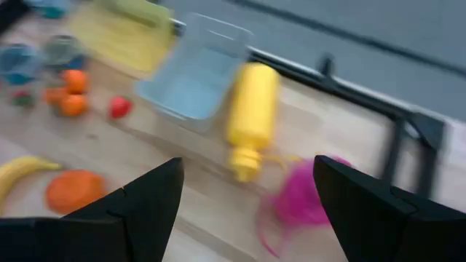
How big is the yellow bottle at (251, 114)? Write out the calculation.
Real size ≈ 19.3 cm
Edges: (241, 180), (260, 64)
Apparent size = √((260 − 241)² + (180 − 64)²) = 118 px
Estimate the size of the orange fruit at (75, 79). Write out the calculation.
Real size ≈ 4.5 cm
Edges: (75, 70), (75, 93)
Apparent size = 93 − 70 = 23 px
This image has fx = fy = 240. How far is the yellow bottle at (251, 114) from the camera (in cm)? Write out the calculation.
Distance from the camera = focal length × real size ÷ apparent size = 240 × 19.3 ÷ 118 = 39.3 cm
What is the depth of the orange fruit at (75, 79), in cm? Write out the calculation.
Distance from the camera = focal length × real size ÷ apparent size = 240 × 4.5 ÷ 23 = 47.0 cm
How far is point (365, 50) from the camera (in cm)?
160.1
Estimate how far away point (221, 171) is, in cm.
40.0
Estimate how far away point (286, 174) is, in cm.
39.3
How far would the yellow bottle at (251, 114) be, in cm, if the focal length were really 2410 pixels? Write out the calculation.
Distance from the camera = focal length × real size ÷ apparent size = 2410 × 19.3 ÷ 118 = 394.2 cm
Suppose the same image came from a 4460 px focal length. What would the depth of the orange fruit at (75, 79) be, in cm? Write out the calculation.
Distance from the camera = focal length × real size ÷ apparent size = 4460 × 4.5 ÷ 23 = 872.6 cm
